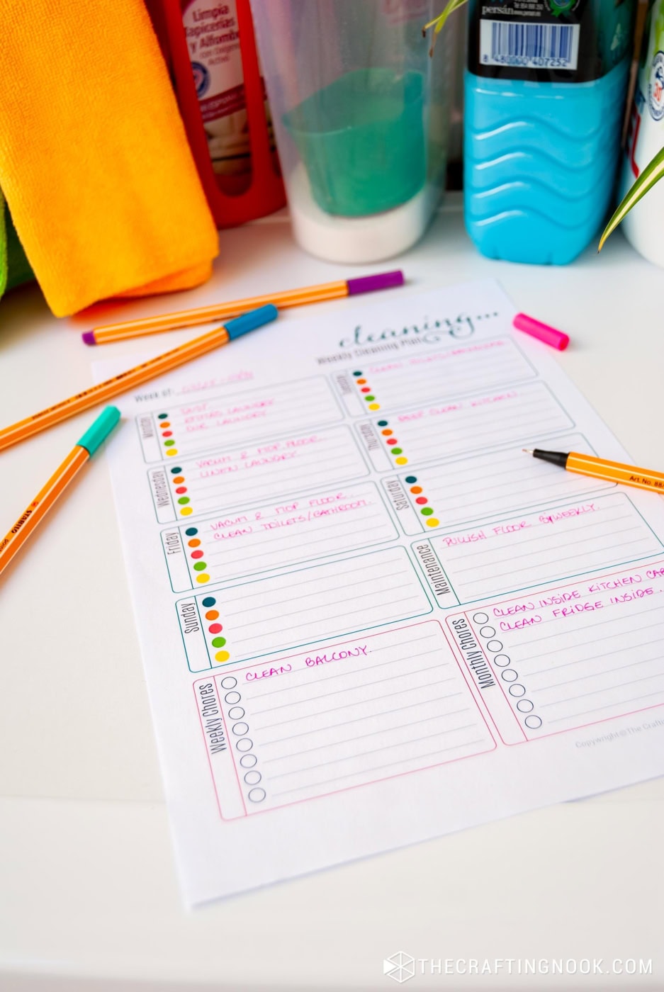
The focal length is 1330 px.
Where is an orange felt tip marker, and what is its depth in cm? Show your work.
Location: (242, 307)
Opposite edges: (84, 337), (403, 275)
Size in pixels = √((403 − 84)² + (337 − 275)²) = 325 px
Actual size ≈ 16.0 cm
Depth = focal length × actual size / size in pixels = 1330 × 16.0 / 325 = 65.5 cm
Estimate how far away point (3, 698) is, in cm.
50.2
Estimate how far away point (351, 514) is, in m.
0.549
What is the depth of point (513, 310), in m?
0.640
